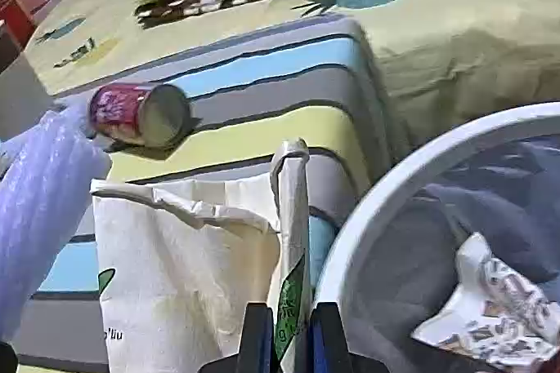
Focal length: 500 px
the red can at pixel (152, 116) broader than 8 centimetres
Return JSON.
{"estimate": false}
Please report the distance between the lens and the red can at pixel (152, 116). (in cm) Return JSON.
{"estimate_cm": 36.9}
depth of the cream paper bag
(in cm) Return JSON.
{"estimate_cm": 13.0}
